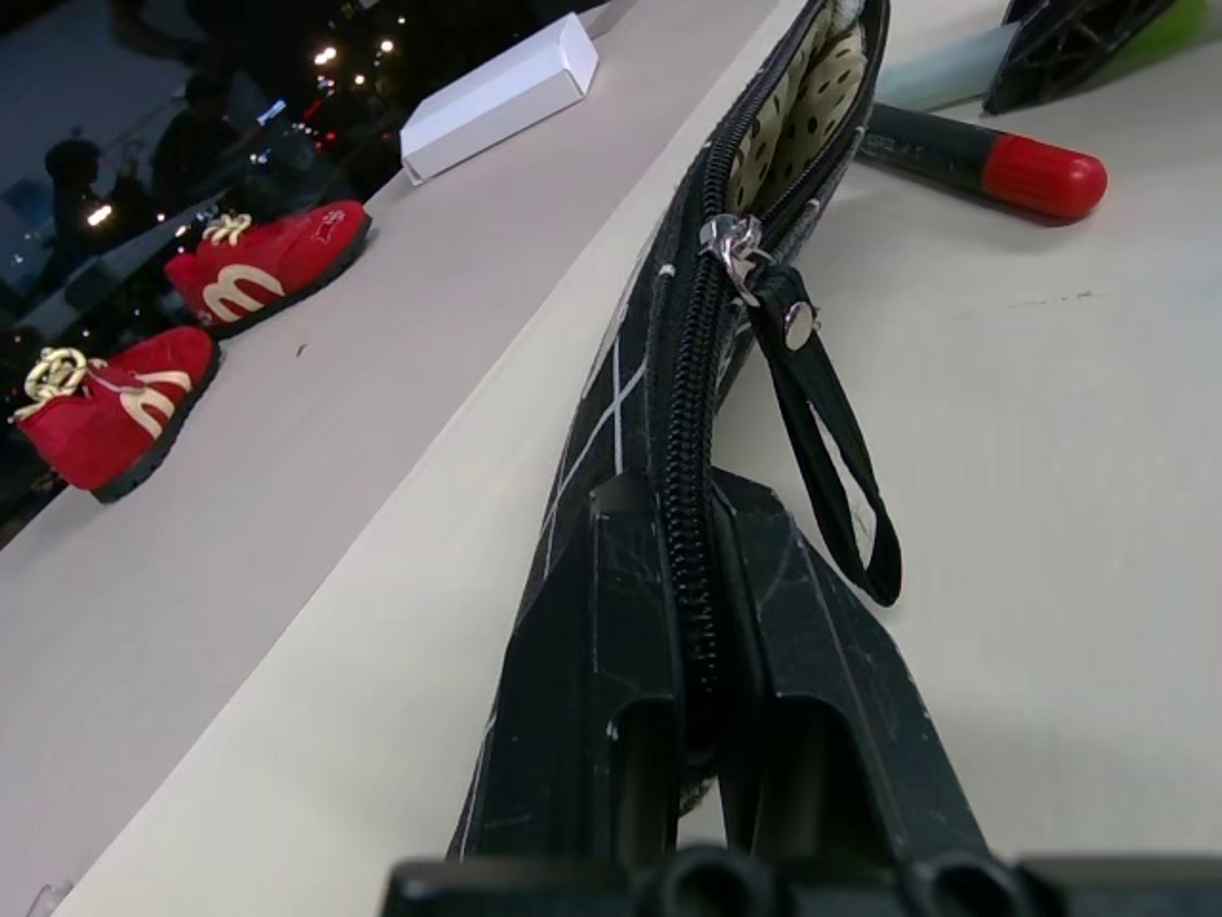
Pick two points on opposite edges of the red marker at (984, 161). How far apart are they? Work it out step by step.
True span: about 1.9 cm
Endpoints: (976, 193), (993, 130)
Span in pixels = sqrt((993 - 976)^2 + (193 - 130)^2) = 65 px
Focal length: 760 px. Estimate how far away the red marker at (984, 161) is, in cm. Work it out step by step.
Distance from the camera = focal length * true span / span in pixels = 760 * 1.9 / 65 = 22.2 cm
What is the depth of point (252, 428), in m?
0.424
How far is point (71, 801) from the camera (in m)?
0.253
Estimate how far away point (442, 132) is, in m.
0.593
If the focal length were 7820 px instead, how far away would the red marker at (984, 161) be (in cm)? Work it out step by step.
Distance from the camera = focal length * true span / span in pixels = 7820 * 1.9 / 65 = 228.6 cm
